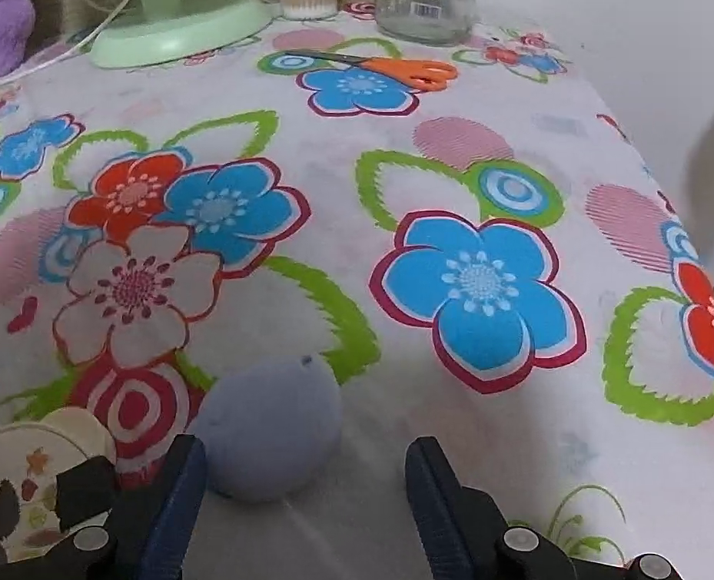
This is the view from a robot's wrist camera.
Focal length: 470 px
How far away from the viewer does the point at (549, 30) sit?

44.6 centimeters, roughly.

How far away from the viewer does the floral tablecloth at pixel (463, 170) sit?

22.0 centimeters, roughly.

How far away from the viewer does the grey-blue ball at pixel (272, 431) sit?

12.4 centimeters, roughly.

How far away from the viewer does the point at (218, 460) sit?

11.7 centimeters, roughly.

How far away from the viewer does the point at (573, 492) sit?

12.0 centimeters, roughly.

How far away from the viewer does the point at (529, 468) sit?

12.5 centimeters, roughly.

